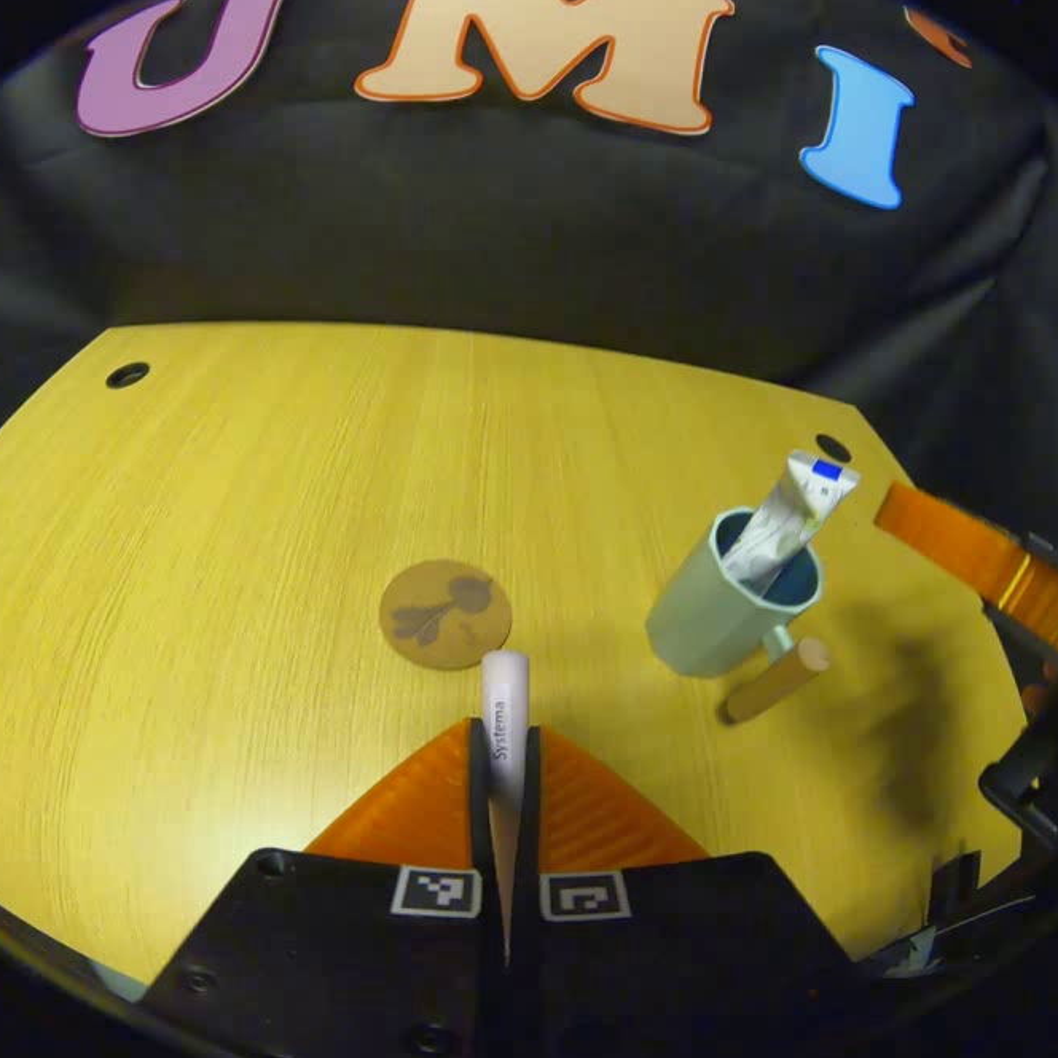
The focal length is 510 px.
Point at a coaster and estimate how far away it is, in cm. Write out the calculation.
Location: (445, 611)
Endpoints: (380, 614), (510, 614)
Size in pixels = 510 - 380 = 130 px
Physical size ≈ 8.4 cm
Depth = focal length · physical size / size in pixels = 510 · 8.4 / 130 = 33.0 cm
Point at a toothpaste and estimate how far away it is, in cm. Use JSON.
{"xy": [786, 539], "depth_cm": 25.6}
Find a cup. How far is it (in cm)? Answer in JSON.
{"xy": [714, 623], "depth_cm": 27.2}
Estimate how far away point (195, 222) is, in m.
0.401
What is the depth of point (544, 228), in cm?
47.7
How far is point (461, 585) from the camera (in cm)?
33.7
